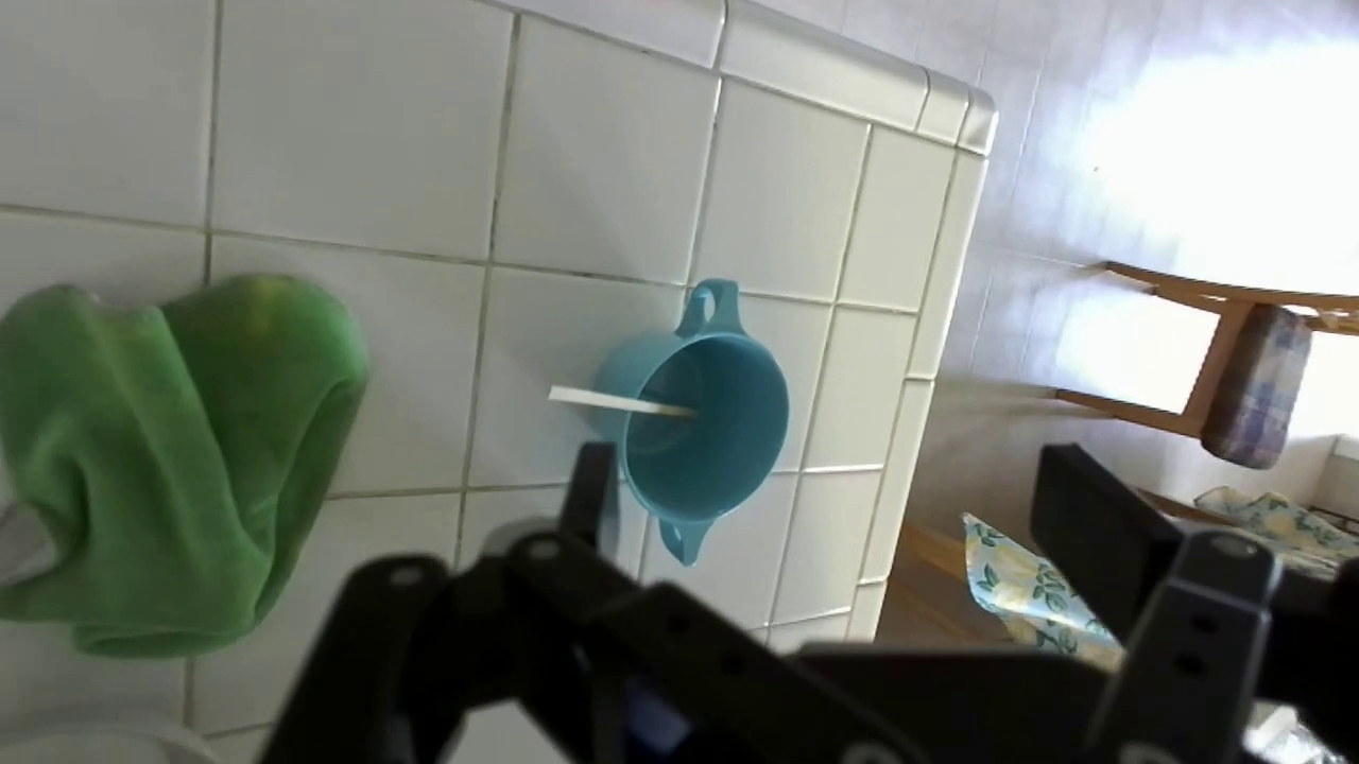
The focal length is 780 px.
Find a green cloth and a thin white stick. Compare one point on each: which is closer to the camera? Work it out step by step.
Green cloth: pixel (182, 401), depth ≈ 27.9 cm
Thin white stick: pixel (667, 412), depth ≈ 38.7 cm
Comparison: 27.9 < 38.7
Answer: green cloth
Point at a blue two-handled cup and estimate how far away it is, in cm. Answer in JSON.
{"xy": [701, 457], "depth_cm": 42.5}
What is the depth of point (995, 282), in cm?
207.7
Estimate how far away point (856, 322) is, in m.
0.499
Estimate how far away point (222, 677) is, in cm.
34.5
